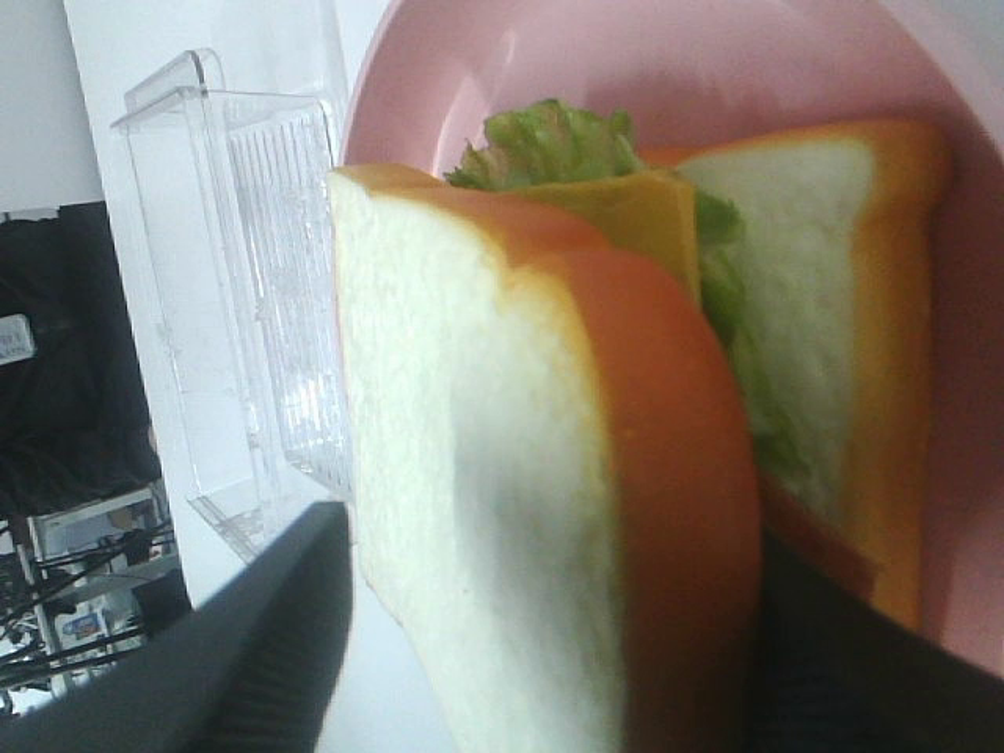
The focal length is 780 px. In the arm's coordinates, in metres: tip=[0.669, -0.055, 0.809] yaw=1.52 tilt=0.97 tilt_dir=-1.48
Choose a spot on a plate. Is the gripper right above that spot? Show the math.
Plate: at (709, 71)
Going straight down, the gripper lands at: (503, 552)
Offset right in the image ≈ -0.024 m, after correcting for the viewing angle (in raw pixels, the point is right of the landing spot)
Offset up in the image ≈ 0.063 m
Image right, in the arm's axes = (cos(yaw), sin(yaw)) = (cos(1.52), sin(1.52)) = (0.051, 0.999)
Image up, in the arm's axes = (-sin(yaw), cos(yaw)) = (-0.999, 0.051)
Move = offset right × image right + offset up × image up = -0.024 × (0.051, 0.999) + 0.063 × (-0.999, 0.051) = (-0.064, -0.021) m
New position = tip + move = (0.669, -0.055) + (-0.064, -0.021) = (0.605, -0.076) m
Distance to move = √((-0.064)² + (-0.021)²) = 0.067 m
Lined up (within 0.02 m)? 0.067 ≥ 0.02, so no
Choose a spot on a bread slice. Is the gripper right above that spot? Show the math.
Bread slice: at (556, 479)
Going straight down, the gripper lands at: (503, 552)
Offset right in the image ≈ 0.020 m
Offset up in the image ≈ 0.029 m
Image right, in the arm's axes = (cos(yaw), sin(yaw)) = (cos(1.52), sin(1.52)) = (0.051, 0.999)
Image up, in the arm's axes = (-sin(yaw), cos(yaw)) = (-0.999, 0.051)
Move = offset right × image right + offset up × image up = 0.020 × (0.051, 0.999) + 0.029 × (-0.999, 0.051) = (-0.028, 0.021) m
New position = tip + move = (0.669, -0.055) + (-0.028, 0.021) = (0.641, -0.034) m
Distance to move = √((-0.028)² + 0.021²) = 0.035 m
Lined up (within 0.02 m)? 0.035 ≥ 0.02, so no
